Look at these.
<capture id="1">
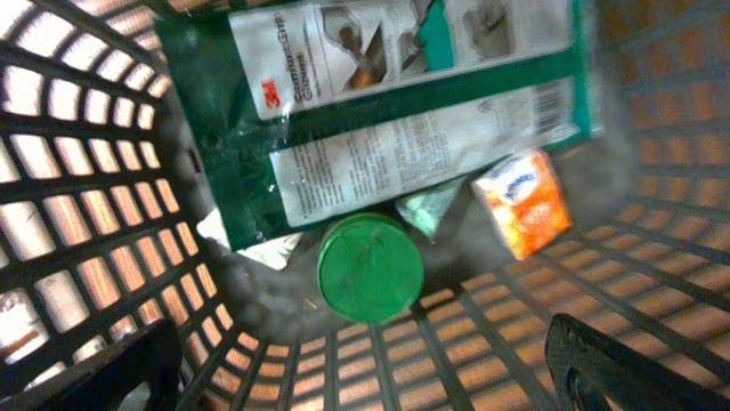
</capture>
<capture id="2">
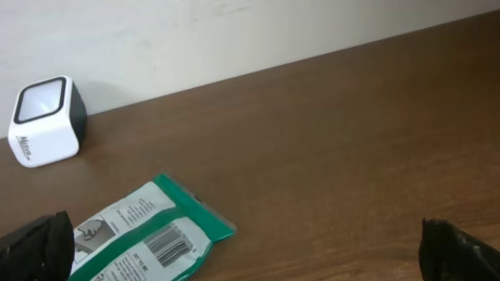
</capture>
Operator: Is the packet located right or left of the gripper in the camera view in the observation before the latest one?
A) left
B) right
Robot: B
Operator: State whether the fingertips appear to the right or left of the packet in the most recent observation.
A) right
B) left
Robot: A
